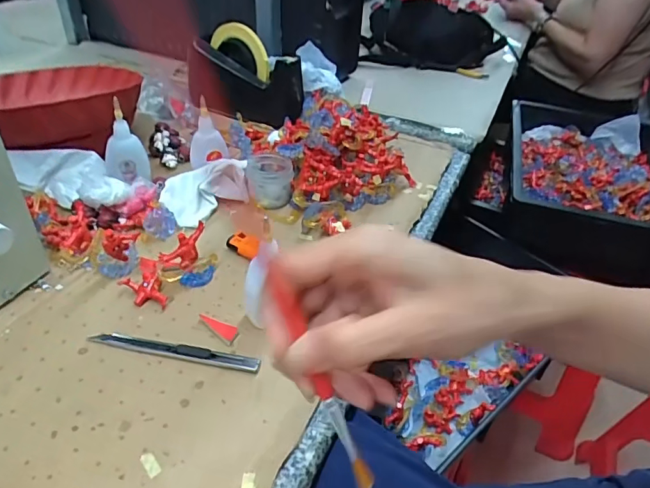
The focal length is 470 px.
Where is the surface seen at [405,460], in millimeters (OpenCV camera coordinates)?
(64, 173, 377)

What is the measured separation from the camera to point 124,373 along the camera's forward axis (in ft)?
1.185

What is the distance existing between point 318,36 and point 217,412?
68.4 centimetres

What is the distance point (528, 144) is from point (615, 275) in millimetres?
355

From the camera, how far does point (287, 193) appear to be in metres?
0.555

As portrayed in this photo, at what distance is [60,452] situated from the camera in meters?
0.310

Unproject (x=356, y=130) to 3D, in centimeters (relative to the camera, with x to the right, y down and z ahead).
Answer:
(3.9, -13.9, 57.9)

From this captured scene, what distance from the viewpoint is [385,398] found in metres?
0.215

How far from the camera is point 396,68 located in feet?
3.299

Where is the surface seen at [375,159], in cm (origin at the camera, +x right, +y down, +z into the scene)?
(6.2, -10.5, 58.8)

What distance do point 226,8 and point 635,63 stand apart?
1.114 m

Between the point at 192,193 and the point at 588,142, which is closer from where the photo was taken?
the point at 192,193

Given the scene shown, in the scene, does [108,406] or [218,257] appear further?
[218,257]

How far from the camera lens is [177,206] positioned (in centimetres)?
52.7

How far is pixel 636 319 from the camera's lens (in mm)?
253

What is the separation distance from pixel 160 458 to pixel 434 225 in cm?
38.3

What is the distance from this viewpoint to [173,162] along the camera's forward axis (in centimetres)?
61.9

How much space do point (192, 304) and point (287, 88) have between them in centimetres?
42.1

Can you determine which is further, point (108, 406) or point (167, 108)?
point (167, 108)

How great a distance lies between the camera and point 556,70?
1257 millimetres

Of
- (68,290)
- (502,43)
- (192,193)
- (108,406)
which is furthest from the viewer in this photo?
(502,43)

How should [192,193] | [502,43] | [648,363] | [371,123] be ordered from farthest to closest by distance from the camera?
1. [502,43]
2. [371,123]
3. [192,193]
4. [648,363]

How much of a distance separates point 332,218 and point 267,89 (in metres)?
0.324
